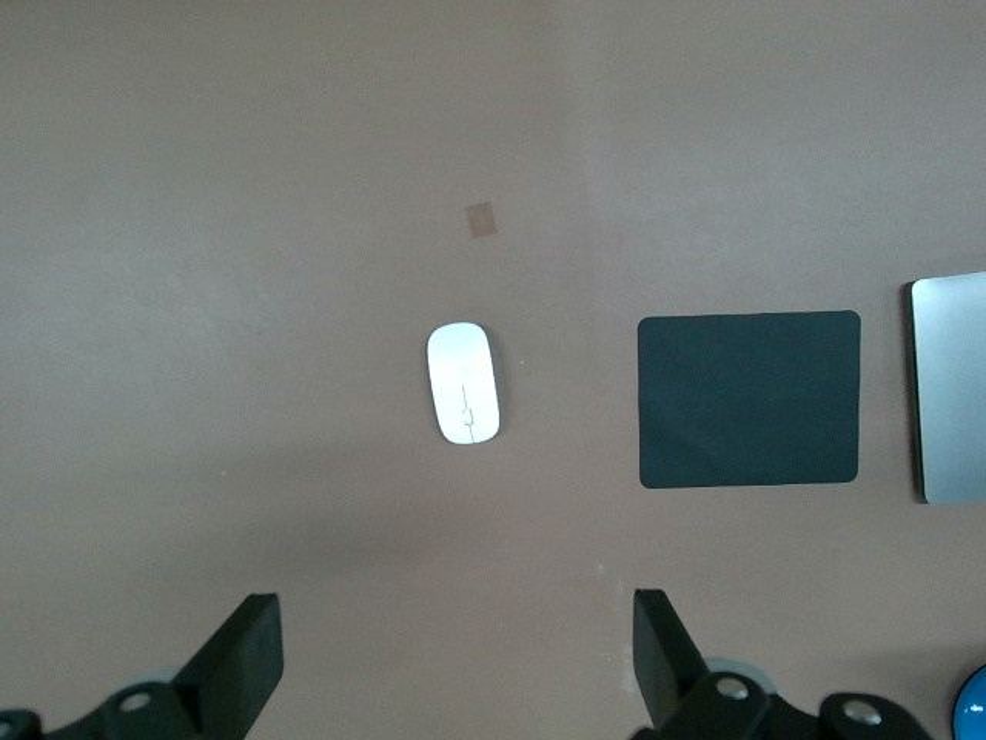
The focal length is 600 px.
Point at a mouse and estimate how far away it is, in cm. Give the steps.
Location: (459, 361)
Edge pixels: (453, 323), (473, 443)
Size in pixels = sqrt((473 - 453)**2 + (443 - 323)**2) = 122 px
Actual size ~ 11.3 cm
Distance = focal length * actual size / size in pixels = 600 * 11.3 / 122 = 55.6 cm
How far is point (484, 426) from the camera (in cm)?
55.6
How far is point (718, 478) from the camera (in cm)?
56.4
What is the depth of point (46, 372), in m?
0.57
